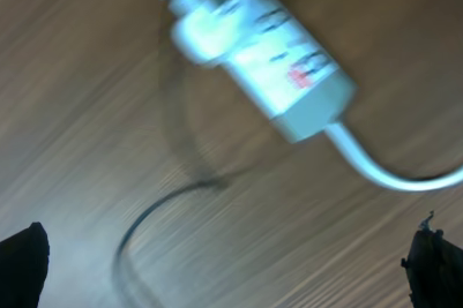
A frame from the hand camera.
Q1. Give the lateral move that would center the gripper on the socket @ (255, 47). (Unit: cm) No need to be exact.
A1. right 2

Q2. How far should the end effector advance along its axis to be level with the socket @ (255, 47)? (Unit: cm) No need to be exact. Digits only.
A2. 26

